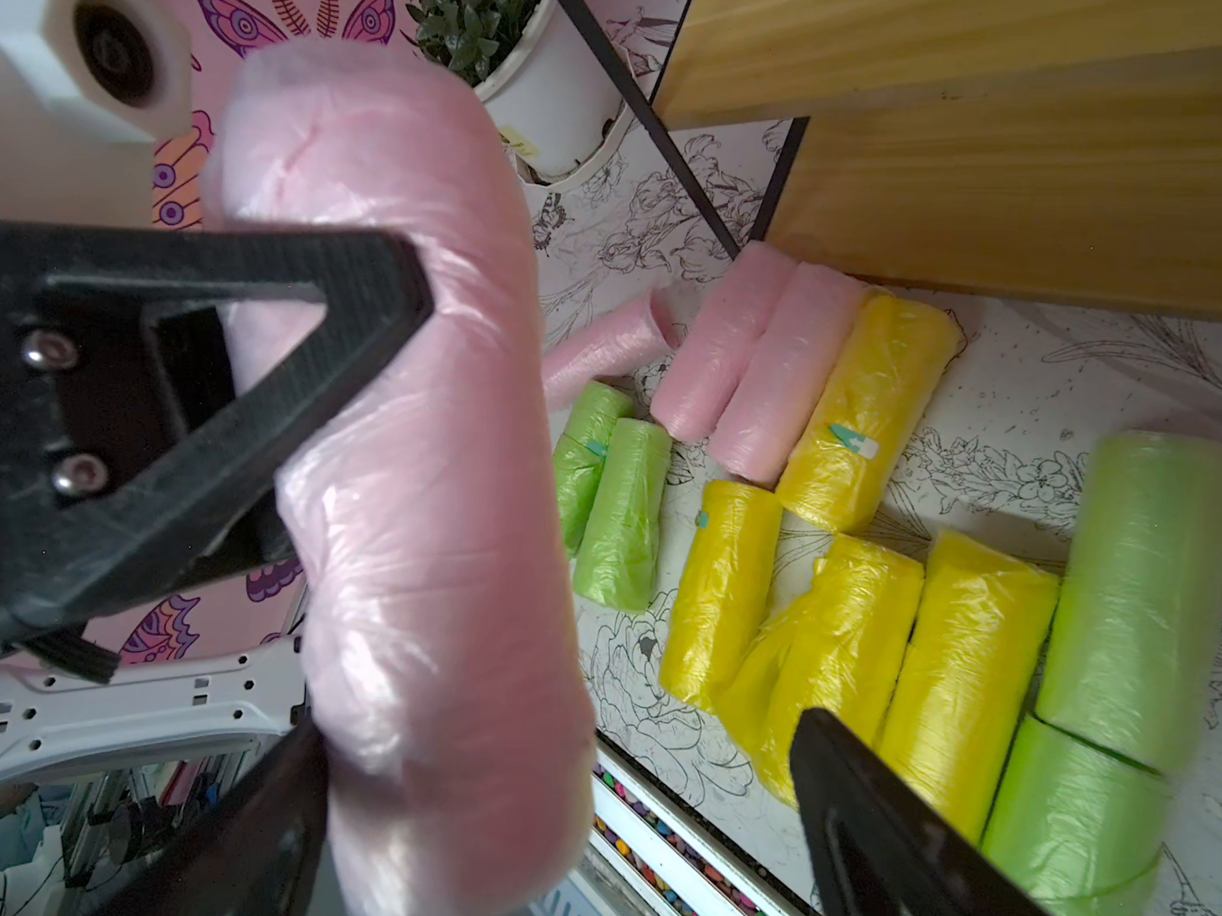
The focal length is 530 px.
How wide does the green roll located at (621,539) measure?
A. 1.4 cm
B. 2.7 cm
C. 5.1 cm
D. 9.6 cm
C
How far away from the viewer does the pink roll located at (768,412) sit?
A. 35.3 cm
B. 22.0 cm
A
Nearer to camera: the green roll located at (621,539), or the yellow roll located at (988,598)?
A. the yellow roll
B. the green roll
A
